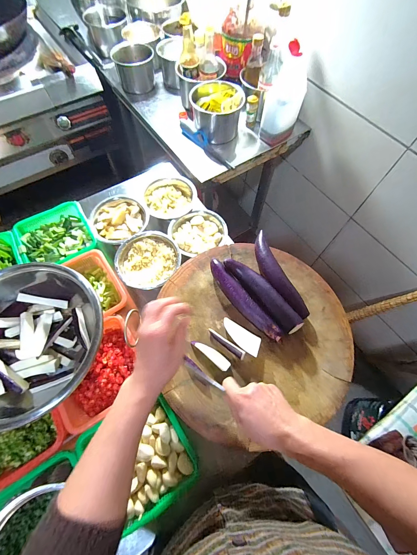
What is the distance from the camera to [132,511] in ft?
1.345

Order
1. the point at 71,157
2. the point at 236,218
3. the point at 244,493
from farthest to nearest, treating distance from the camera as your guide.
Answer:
the point at 236,218, the point at 71,157, the point at 244,493

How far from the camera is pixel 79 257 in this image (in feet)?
1.988

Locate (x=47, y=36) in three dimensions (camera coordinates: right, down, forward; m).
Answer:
(-0.793, -1.189, 1.237)

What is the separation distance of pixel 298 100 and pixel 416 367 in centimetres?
111.6

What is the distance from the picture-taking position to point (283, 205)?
126.6 cm

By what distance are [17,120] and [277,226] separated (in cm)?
127.9

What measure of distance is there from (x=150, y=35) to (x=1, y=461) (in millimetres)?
1422

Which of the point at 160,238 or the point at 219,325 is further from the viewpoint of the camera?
the point at 160,238

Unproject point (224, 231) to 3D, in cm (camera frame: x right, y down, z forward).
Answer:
(4.3, -12.2, 66.7)

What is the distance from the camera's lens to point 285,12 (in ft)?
2.428

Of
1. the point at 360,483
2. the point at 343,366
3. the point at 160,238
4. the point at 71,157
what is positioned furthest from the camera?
the point at 71,157

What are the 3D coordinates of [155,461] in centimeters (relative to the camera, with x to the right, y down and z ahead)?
(-9.3, 32.2, 43.9)

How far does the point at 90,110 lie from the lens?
3.881 feet

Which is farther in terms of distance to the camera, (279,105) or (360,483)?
(279,105)

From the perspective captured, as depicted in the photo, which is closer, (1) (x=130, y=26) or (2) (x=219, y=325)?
(2) (x=219, y=325)

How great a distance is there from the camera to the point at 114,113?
1273 millimetres

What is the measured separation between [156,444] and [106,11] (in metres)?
1.541

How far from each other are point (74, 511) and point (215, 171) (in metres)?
1.133

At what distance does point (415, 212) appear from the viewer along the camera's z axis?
842 millimetres

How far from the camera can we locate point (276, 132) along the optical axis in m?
0.829

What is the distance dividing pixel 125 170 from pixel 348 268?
134.7 centimetres

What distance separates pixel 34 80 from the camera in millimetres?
1008
